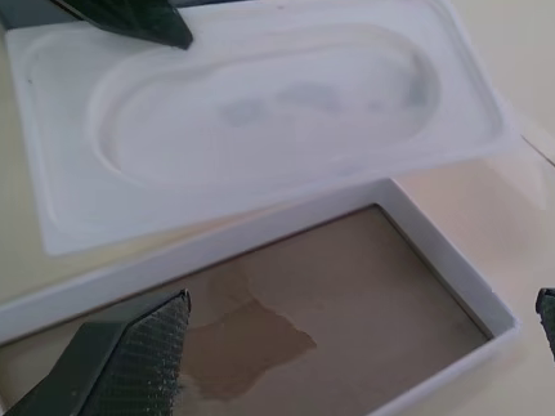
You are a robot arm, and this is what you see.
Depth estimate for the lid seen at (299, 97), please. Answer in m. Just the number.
0.197
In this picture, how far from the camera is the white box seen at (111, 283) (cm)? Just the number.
20.0
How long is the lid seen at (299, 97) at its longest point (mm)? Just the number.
171
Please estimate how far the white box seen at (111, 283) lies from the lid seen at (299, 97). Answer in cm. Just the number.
10.4
